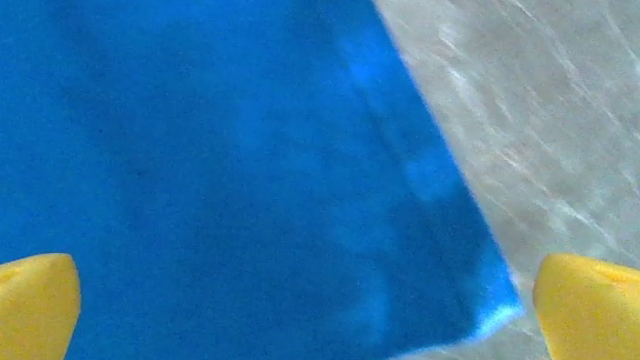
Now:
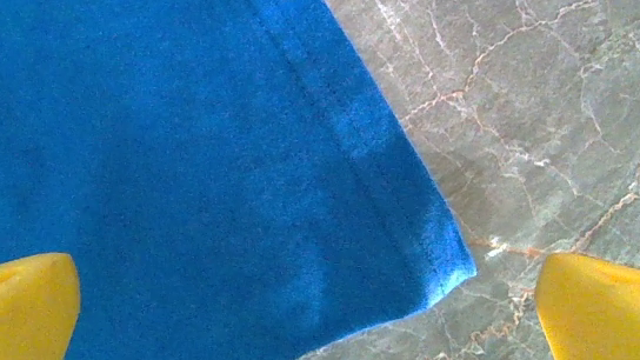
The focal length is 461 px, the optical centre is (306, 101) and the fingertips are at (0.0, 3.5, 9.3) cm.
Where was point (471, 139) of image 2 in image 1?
[524, 193]
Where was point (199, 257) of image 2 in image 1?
[281, 275]
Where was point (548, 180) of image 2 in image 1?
[589, 234]
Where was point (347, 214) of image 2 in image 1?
[412, 249]
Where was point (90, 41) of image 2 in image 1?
[202, 84]
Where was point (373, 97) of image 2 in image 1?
[441, 149]
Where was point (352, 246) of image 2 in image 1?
[414, 277]
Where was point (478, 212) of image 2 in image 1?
[526, 258]
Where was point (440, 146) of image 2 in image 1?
[496, 197]
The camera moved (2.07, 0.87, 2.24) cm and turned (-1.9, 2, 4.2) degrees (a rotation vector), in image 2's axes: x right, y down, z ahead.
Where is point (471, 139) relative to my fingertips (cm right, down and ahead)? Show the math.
Match in image 1: (524, 193)
Lens distortion: small
Corrected for the turn = (524, 193) rotated by (1.9, -2, -4.2) degrees = (509, 161)
Parallax in x = 509 - 471 = 38 px
Pixels from centre = 509 - 306 = 203 px
Depth = (focal length * move right - pixels from centre * move ahead) / parallax = (461 * 2.07 - 203 * 2.24) / 38 = (954.27 - 454.72) / 38 = 499.55 / 38 = 13.1 cm
Right of the camera = (x - centre x) * depth / focal length = (471 - 306) * 13.1 / 461 = 4.7 cm
Down from the camera = (y - centre y) * depth / focal length = (139 - 101) * 13.1 / 461 = 1.1 cm
From the fingertips = (right, down, depth) - fingertips = (4.7, 1.1, 13.1) - (0.0, 3.5, 9.3) = (4.7, -2.4, 3.8) cm
Is that point where the fingertips would close? no
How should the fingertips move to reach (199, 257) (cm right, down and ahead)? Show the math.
Match in image 1: (281, 275)
Lens distortion: small
Corrected for the turn = (281, 275) rotated by (1.9, -2, -4.2) degrees = (277, 260)
Parallax in x = 277 - 199 = 78 px
Pixels from centre = 277 - 306 = -29 px
Depth = (focal length * move right - pixels from centre * move ahead) / parallax = (461 * 2.07 - (-29) * 2.24) / 78 = (954.27 - (-64.96)) / 78 = 1019.23 / 78 = 13.1 cm
Right of the camera = (x - centre x) * depth / focal length = (199 - 306) * 13.1 / 461 = -3.0 cm
Down from the camera = (y - centre y) * depth / focal length = (257 - 101) * 13.1 / 461 = 4.4 cm
From the fingertips = (right, down, depth) - fingertips = (-3.0, 4.4, 13.1) - (0.0, 3.5, 9.3) = (-3.0, 0.9, 3.8) cm
Is that point where the fingertips would close? no
